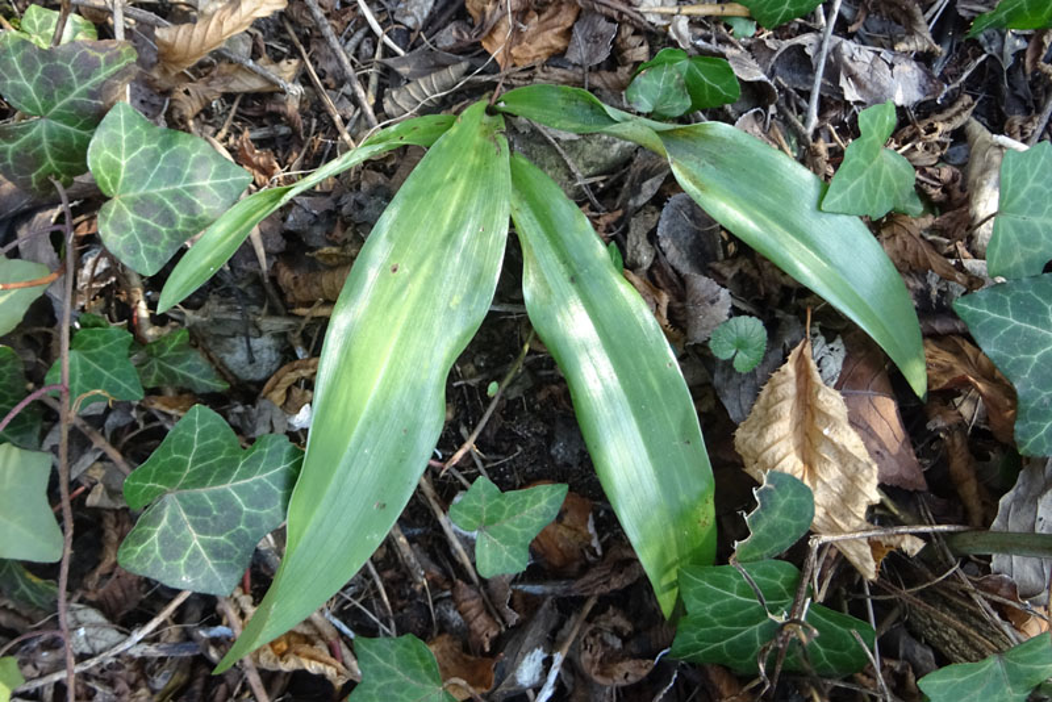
the dead leaf fragment @ x=813, y=452 width (real): 3.2 cm
the variegated ivy leaf @ x=205, y=504 z-depth: 23.7 cm
real length of the green leaf @ x=392, y=367: 16.5 cm
